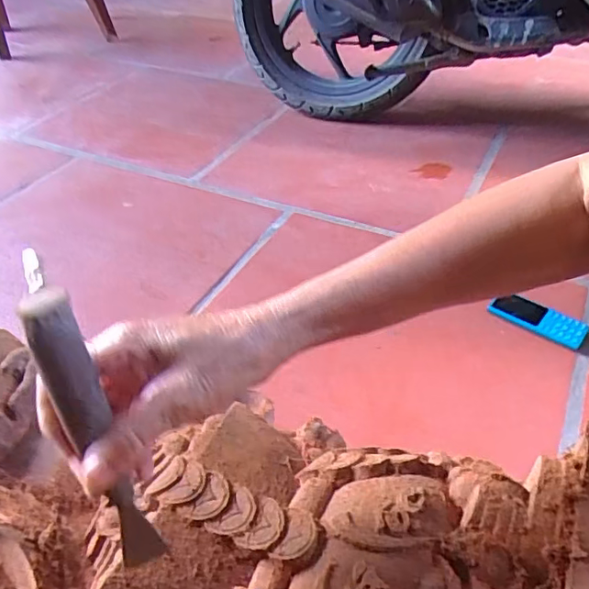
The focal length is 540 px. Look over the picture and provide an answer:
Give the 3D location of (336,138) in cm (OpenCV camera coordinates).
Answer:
(9.3, -34.6, 120.6)

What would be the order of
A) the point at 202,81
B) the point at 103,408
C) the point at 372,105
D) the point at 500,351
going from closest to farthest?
the point at 103,408, the point at 500,351, the point at 372,105, the point at 202,81

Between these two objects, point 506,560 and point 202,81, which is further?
point 202,81

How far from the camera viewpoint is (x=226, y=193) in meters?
1.057

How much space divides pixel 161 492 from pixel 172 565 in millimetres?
46

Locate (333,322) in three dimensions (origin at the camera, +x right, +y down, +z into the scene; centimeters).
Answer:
(2.3, 1.6, 31.5)

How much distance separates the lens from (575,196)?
0.322 m

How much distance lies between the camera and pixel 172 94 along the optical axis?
1471 mm

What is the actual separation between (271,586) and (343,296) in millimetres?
179

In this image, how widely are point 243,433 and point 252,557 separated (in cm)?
9.1

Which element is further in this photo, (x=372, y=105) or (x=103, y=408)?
(x=372, y=105)

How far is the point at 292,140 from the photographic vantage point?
122.6 centimetres

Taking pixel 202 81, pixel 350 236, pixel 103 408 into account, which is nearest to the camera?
pixel 103 408

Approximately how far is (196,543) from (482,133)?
3.822ft

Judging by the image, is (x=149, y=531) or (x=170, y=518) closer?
(x=149, y=531)

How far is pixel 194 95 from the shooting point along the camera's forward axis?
1484 millimetres

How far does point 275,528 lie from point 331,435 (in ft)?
0.361

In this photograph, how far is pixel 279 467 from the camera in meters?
0.393

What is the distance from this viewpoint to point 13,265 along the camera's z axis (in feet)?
2.944

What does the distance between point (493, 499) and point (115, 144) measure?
1.144 metres

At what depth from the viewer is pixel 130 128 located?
131.8cm

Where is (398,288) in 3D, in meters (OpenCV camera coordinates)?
(0.062, -0.004, 0.322)

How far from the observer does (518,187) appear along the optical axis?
0.335 meters
